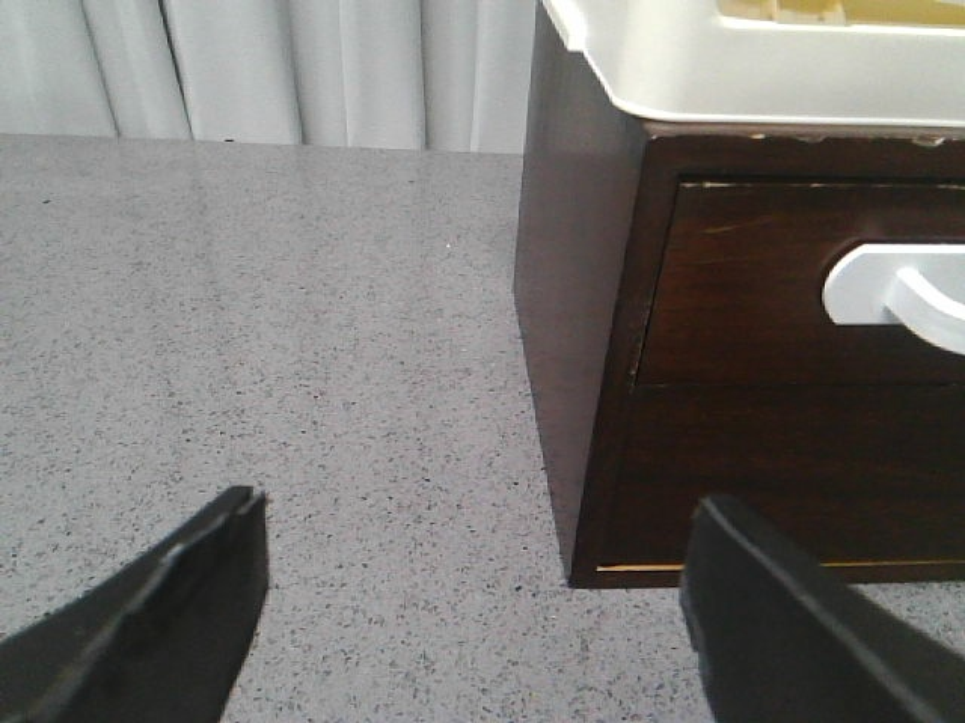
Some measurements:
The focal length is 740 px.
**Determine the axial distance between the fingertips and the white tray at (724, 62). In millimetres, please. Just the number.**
125

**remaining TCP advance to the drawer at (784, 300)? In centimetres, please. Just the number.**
13.8

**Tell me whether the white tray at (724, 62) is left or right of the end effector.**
right

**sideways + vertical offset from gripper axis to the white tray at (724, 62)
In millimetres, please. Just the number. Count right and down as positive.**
(70, -69)

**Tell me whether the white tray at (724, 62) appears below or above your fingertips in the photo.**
Above

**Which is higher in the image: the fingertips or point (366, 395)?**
Point (366, 395)

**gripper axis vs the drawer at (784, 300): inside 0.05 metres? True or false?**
False

